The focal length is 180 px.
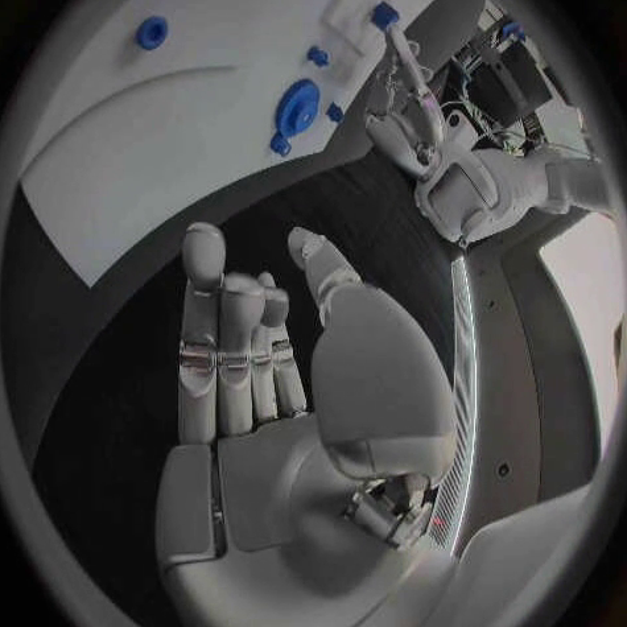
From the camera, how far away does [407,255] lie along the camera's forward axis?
1234 millimetres

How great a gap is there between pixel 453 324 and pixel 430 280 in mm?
534

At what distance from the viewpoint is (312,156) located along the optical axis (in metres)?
0.309

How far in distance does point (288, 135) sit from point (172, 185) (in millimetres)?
137

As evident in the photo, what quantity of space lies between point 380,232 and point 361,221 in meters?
0.184

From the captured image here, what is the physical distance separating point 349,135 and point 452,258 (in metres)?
2.529

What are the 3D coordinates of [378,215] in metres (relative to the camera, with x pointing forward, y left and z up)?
(1.140, -0.459, 0.550)

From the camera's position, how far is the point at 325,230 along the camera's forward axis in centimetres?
82.0

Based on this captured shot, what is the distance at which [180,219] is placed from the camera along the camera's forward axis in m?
0.156

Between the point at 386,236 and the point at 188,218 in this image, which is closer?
the point at 188,218

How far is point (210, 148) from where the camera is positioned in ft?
0.387

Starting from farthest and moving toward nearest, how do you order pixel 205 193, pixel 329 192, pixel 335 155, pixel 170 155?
pixel 329 192, pixel 335 155, pixel 205 193, pixel 170 155

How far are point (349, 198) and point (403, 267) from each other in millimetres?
533

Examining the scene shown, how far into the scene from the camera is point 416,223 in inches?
61.55

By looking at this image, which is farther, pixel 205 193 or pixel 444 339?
pixel 444 339

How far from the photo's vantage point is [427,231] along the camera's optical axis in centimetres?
171.0

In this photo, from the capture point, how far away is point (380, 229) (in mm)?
1111

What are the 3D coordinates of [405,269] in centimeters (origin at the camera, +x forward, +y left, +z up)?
(116.5, -66.2, 24.8)

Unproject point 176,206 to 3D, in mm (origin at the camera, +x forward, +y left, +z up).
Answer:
(133, 136, 86)

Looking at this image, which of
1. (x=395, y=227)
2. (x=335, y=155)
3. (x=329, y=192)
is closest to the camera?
(x=335, y=155)

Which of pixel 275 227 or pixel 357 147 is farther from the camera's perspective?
pixel 275 227

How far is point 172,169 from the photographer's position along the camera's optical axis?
0.098 m

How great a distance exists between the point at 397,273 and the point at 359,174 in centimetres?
66.2
